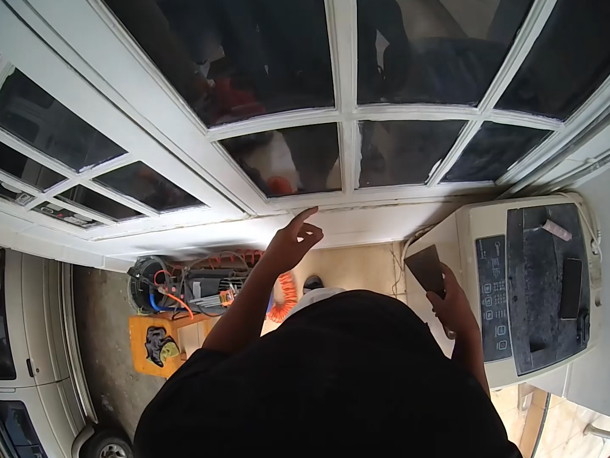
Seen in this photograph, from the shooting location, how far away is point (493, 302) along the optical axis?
497 mm

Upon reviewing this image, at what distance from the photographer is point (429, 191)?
0.678 metres

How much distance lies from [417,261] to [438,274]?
53mm

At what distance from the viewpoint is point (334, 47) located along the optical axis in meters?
0.237

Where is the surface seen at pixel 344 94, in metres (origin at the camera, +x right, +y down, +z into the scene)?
(0.052, -0.179, 0.314)

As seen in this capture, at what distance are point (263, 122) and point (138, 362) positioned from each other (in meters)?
1.176

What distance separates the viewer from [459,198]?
0.697 metres

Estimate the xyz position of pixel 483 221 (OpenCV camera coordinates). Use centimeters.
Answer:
(44.3, -2.2, 54.7)

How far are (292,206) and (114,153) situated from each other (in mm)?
498

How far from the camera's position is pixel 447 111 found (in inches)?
13.33

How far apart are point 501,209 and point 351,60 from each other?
0.540 meters

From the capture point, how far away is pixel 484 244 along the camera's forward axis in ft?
1.759

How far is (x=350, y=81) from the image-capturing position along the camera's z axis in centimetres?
29.0

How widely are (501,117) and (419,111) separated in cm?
16.2

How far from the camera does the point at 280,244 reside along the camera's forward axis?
481 mm

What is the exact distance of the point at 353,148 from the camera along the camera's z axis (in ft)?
1.516

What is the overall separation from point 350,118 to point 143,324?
1138 mm

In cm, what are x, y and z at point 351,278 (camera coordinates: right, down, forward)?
(24.5, 26.2, 136.7)
